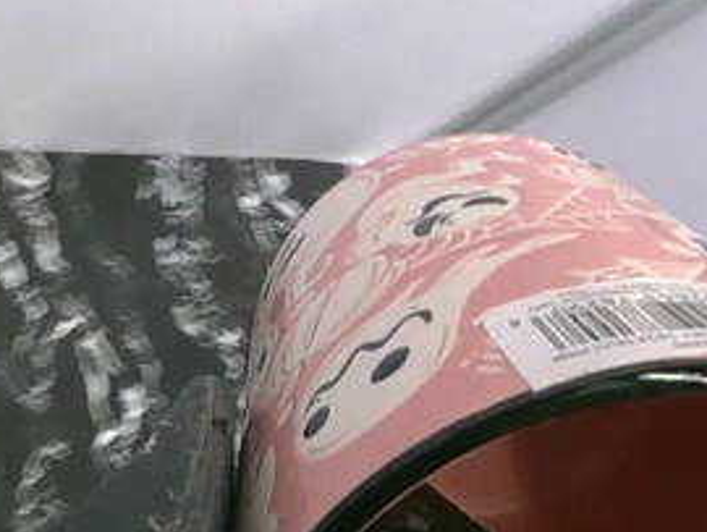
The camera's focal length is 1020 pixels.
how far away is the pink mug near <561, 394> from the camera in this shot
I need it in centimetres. 8.6
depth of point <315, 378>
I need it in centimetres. 10.8
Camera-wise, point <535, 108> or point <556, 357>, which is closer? point <556, 357>
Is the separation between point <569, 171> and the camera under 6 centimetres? nope
